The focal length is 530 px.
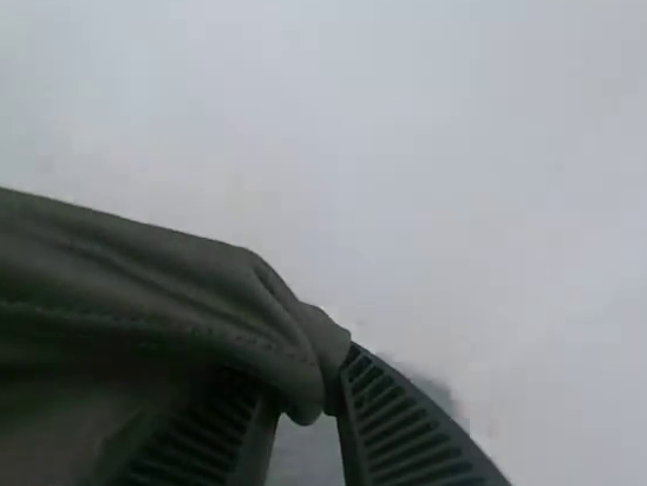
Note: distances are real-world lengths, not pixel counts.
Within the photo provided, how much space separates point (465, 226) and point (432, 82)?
16.2 centimetres

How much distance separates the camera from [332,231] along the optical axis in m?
0.579

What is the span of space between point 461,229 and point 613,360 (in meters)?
0.256

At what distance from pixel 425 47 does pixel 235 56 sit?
16.8cm

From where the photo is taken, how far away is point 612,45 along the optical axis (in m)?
0.448

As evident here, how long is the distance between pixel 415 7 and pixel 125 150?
30.1 centimetres

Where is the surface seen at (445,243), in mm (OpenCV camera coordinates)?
(135, 0, 580)

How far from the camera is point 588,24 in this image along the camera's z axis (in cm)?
44.2

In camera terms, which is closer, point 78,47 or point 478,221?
point 78,47

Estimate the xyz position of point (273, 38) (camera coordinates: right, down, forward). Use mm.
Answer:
(-43, -177, 467)

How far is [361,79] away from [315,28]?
0.193ft

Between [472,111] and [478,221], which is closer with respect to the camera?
[472,111]

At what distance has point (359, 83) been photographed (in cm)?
48.6

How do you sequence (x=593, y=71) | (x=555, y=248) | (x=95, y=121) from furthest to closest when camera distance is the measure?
(x=555, y=248), (x=95, y=121), (x=593, y=71)

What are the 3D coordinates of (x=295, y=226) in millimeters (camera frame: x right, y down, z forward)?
(-30, -18, 576)

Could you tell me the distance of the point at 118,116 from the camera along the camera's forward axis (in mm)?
509

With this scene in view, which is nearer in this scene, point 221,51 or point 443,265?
point 221,51

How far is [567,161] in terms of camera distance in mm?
515

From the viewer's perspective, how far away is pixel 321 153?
0.526 m

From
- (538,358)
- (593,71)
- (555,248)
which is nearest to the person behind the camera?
(593,71)

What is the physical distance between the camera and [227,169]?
21.18 inches

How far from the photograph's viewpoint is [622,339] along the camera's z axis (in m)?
0.610

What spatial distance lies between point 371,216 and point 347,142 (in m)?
0.089
